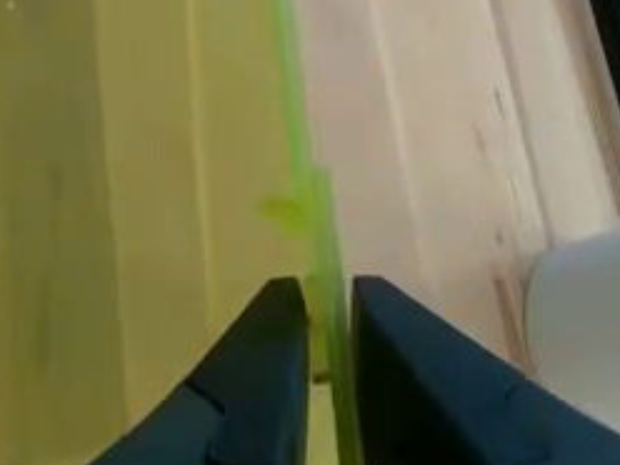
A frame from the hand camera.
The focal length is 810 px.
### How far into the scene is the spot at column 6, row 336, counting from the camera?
About 0.23 m.

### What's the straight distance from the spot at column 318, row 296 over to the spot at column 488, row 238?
That's roughly 0.29 m.

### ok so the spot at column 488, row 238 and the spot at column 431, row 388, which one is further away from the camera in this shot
the spot at column 488, row 238

